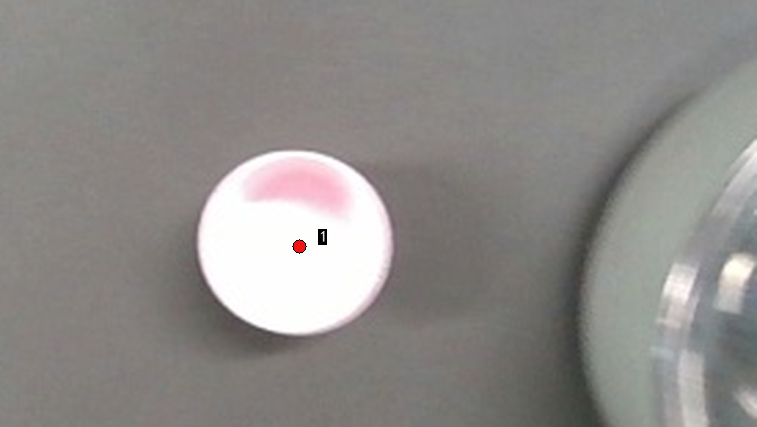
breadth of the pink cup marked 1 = 9.2 cm
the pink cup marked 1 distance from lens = 51.3 cm
